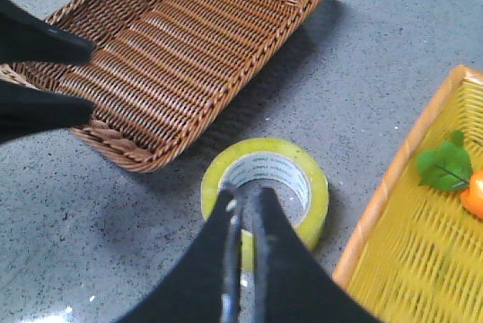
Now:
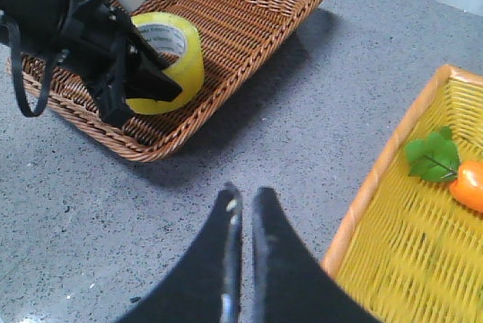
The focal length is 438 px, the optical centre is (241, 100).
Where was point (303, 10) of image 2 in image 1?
[310, 2]
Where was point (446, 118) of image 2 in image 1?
[459, 121]
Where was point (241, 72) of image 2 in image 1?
[244, 72]
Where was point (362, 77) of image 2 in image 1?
[370, 73]
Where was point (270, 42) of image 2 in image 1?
[275, 39]
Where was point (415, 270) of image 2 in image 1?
[423, 284]
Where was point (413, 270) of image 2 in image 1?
[421, 284]
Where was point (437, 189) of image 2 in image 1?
[447, 196]
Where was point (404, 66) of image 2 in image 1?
[414, 60]
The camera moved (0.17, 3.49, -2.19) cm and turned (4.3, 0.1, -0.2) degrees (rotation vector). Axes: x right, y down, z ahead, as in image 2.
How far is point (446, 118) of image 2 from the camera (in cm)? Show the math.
In image 1: (459, 121)
Lens distortion: small
Corrected for the turn = (459, 121) rotated by (-4.3, -0.1, 0.2) degrees = (459, 155)
Parallax in y = 155 - 118 = 37 px
Pixels from centre = 155 - 100 = 55 px
Depth = (focal length · move down - pixels from centre · move ahead) / parallax = (438 · 3.49 - 55 · (-2.19)) / 37 = (1528.62 - (-120.45)) / 37 = 1649.07 / 37 = 44.6 cm
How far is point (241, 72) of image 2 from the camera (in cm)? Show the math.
In image 1: (244, 72)
Lens distortion: small
Corrected for the turn = (244, 72) rotated by (-4.3, -0.1, 0.2) degrees = (243, 105)
Parallax in y = 105 - 72 = 33 px
Pixels from centre = 105 - 100 = 5 px
Depth = (focal length · move down - pixels from centre · move ahead) / parallax = (438 · 3.49 - 5 · (-2.19)) / 33 = (1528.62 - (-10.95)) / 33 = 1539.57 / 33 = 46.7 cm
